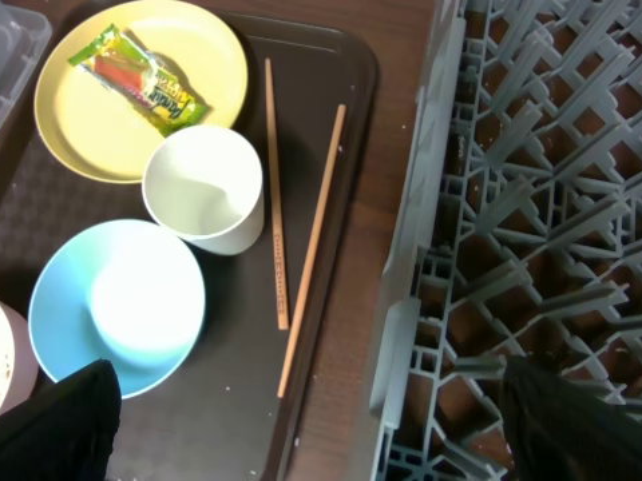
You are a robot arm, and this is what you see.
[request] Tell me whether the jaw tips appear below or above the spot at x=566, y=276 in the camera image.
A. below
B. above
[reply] A.
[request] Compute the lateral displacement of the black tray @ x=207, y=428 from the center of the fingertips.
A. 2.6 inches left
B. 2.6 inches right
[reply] A.
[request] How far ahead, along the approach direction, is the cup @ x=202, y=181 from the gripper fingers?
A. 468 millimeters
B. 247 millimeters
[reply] B.
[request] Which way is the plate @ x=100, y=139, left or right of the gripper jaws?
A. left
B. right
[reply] A.
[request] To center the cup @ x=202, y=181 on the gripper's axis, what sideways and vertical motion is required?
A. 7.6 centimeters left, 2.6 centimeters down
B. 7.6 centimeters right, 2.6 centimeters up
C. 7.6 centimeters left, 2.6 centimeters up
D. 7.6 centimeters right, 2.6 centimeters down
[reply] A.
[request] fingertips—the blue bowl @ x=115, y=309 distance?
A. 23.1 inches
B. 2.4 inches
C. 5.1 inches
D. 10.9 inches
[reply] D.
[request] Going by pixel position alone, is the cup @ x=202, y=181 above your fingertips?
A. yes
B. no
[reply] A.
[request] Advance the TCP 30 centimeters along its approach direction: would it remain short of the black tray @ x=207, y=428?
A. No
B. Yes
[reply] A.
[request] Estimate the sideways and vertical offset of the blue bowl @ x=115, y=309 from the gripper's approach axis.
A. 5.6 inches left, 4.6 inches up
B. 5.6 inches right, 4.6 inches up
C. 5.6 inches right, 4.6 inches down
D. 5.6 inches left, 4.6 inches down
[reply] D.
